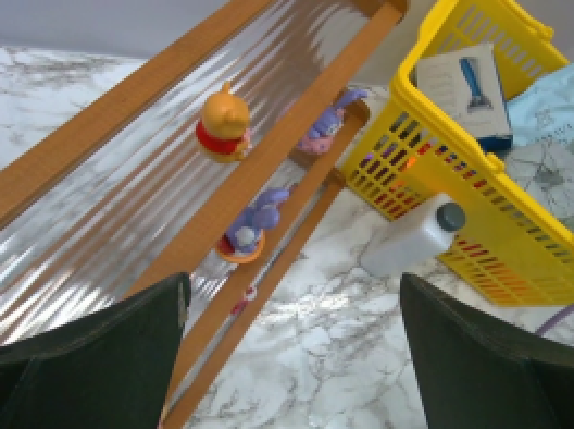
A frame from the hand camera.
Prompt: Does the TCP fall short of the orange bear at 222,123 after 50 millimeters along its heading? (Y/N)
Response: Y

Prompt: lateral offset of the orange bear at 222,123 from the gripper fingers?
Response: Approximately 40 millimeters to the left.

